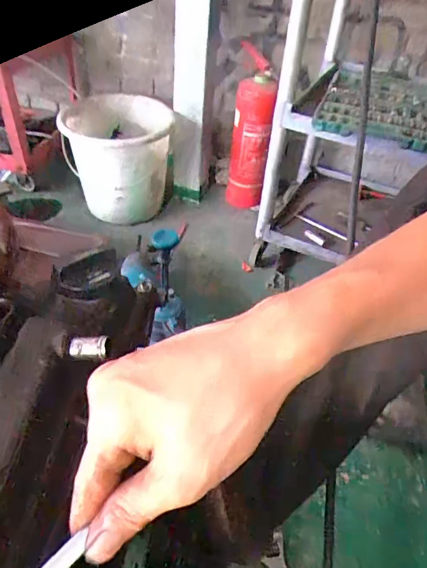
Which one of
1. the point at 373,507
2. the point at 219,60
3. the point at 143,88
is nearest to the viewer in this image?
the point at 373,507

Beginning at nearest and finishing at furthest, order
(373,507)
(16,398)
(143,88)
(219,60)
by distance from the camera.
(16,398)
(373,507)
(219,60)
(143,88)

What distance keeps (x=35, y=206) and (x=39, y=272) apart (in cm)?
27.8

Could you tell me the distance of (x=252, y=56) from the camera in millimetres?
1424

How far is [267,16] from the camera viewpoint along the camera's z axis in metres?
1.450

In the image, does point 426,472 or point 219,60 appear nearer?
point 426,472

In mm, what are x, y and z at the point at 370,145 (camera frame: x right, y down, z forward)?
(335, -296, 966)

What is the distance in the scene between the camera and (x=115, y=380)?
19.6cm

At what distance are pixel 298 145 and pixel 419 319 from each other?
126.6cm

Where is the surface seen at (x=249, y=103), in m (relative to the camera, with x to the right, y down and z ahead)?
(0.117, -0.594, 1.486)

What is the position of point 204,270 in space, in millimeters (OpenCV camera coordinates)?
(-25, -41, 1329)

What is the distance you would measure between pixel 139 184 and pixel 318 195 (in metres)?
0.589

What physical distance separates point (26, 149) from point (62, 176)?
134 millimetres

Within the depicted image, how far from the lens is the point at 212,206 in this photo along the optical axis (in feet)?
5.327

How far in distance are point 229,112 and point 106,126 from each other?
1.360 feet

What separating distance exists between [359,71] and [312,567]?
4.703 ft

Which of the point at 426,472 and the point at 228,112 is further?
the point at 228,112

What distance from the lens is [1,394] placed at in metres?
0.271

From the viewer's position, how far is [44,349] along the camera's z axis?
0.990 feet

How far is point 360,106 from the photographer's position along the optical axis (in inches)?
44.53

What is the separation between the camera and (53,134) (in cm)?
144.5

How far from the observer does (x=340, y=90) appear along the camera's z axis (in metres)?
1.197

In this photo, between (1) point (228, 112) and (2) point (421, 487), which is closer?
(2) point (421, 487)
